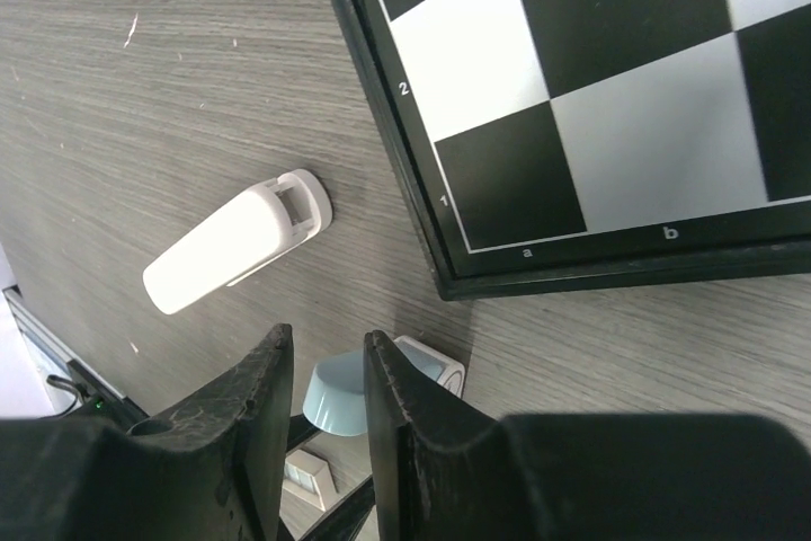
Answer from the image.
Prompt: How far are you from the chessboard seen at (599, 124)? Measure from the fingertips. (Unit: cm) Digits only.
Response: 9.1

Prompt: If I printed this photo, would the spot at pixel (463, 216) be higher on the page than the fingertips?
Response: yes

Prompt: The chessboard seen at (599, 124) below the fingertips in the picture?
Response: no

